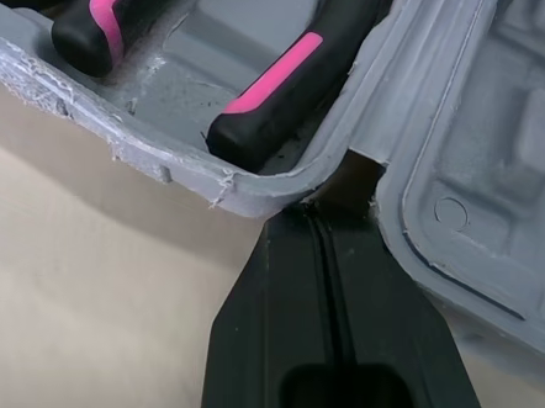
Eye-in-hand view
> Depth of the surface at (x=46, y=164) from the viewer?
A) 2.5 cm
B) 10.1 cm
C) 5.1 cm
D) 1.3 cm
B
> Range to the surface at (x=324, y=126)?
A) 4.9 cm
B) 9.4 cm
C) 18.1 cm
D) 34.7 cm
B
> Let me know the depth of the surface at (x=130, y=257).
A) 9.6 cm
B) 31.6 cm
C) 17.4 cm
A
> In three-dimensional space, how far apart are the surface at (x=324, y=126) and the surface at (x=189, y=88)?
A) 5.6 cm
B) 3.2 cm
B
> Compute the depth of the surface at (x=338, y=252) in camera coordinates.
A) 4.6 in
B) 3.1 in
B
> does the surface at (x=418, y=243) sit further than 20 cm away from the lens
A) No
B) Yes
A
